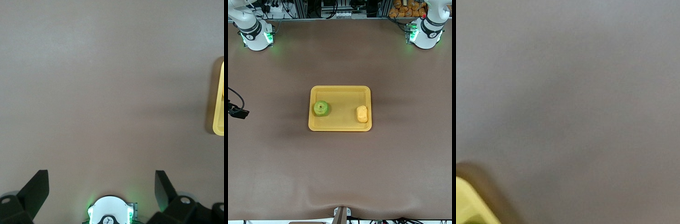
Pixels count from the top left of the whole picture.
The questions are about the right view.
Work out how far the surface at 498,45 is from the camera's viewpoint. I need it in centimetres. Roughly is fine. about 47cm
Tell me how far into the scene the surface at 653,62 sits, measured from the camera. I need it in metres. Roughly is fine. about 0.46m
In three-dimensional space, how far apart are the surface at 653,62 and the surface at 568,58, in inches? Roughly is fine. about 4in
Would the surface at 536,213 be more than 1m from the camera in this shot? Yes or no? no
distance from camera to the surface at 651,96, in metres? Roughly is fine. about 0.47m
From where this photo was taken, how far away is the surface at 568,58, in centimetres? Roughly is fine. about 47cm
